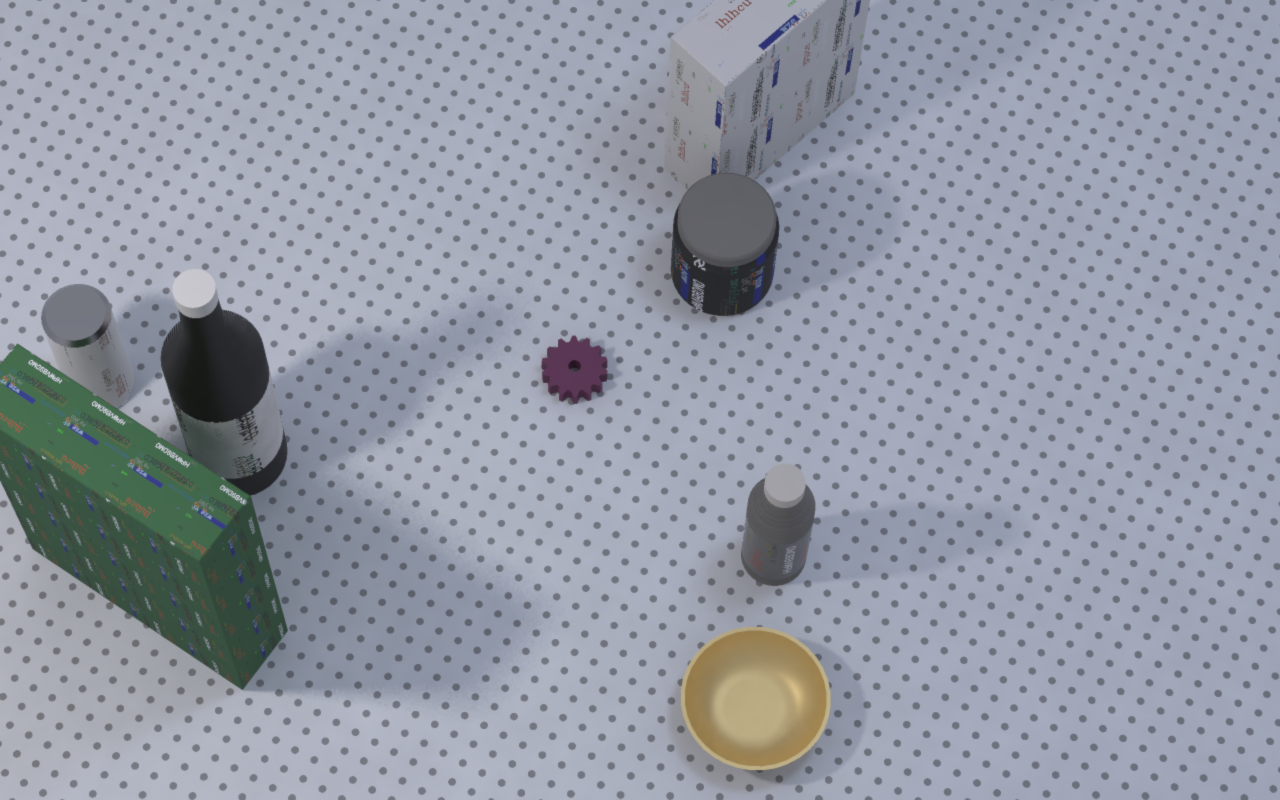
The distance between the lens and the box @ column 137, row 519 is 2.07 metres.
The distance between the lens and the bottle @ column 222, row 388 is 2.21 metres.
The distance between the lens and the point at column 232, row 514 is 2.08 metres.
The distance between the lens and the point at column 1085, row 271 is 2.48 metres.
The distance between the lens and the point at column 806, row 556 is 2.35 metres.
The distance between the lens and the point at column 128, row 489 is 2.08 metres.
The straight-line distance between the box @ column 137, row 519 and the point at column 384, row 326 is 0.42 metres.
